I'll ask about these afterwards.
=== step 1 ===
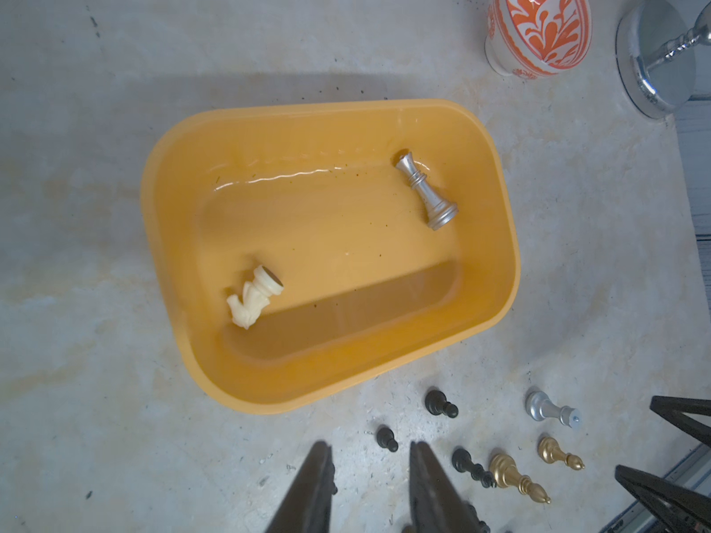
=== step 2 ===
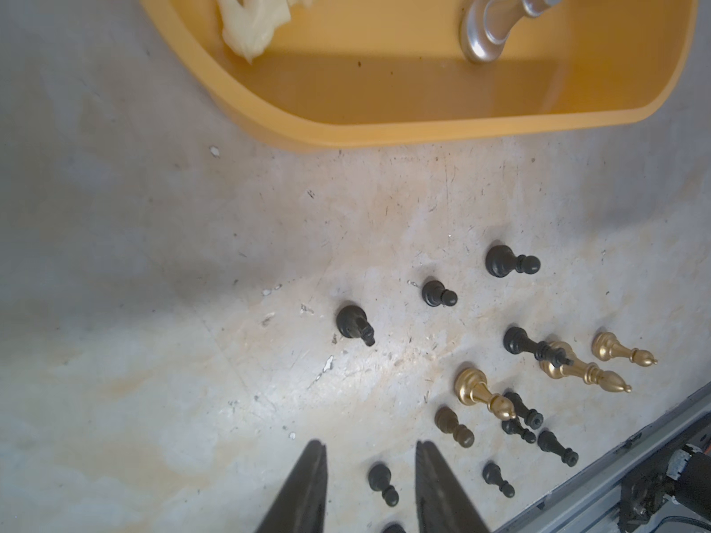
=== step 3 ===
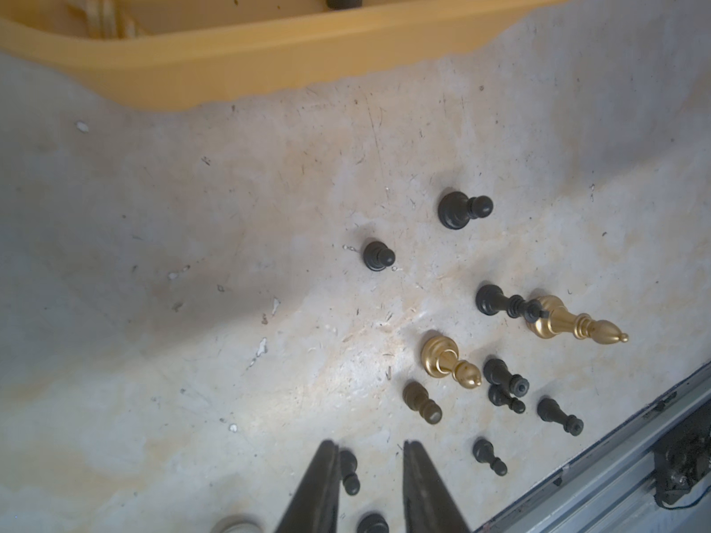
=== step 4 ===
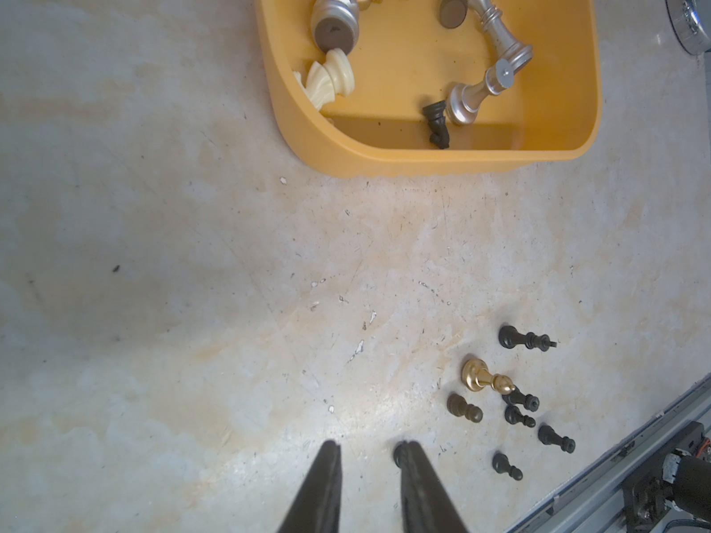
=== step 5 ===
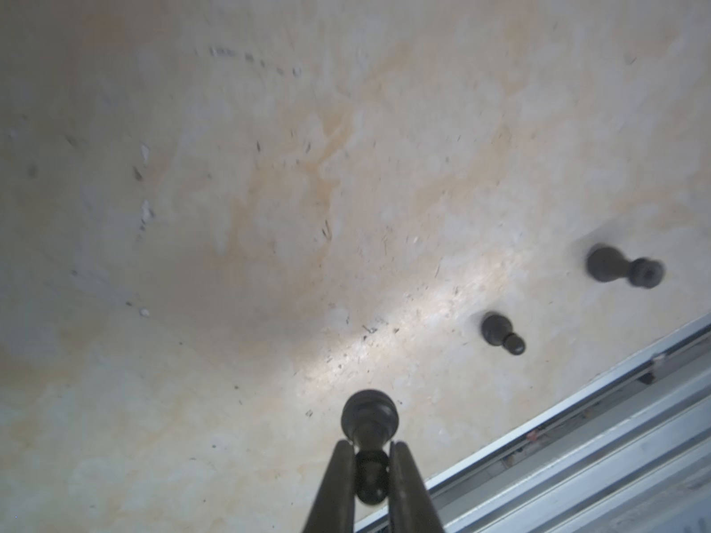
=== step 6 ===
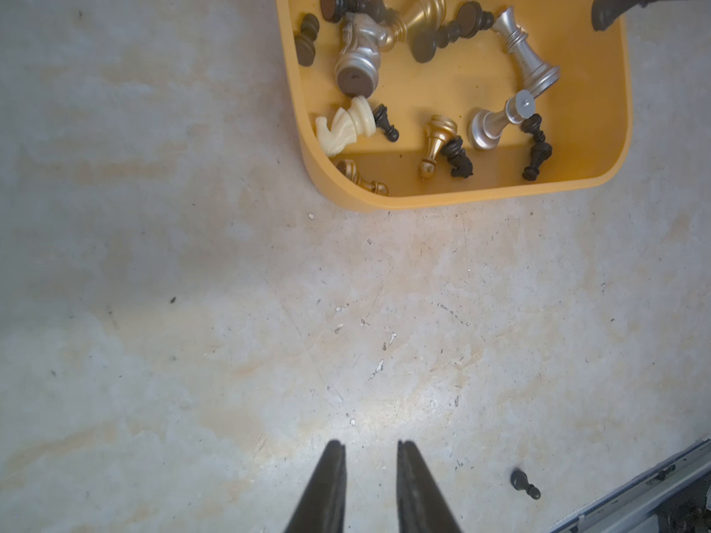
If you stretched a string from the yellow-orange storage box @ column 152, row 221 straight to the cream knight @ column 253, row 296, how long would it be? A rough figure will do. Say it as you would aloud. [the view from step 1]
Eight centimetres
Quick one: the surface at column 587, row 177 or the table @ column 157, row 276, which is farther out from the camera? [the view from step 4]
The surface at column 587, row 177
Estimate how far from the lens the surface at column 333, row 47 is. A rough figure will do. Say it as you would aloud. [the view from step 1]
Twenty-seven centimetres
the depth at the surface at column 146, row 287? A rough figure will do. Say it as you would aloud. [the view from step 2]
Thirteen centimetres
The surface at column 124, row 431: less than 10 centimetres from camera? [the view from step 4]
Nope
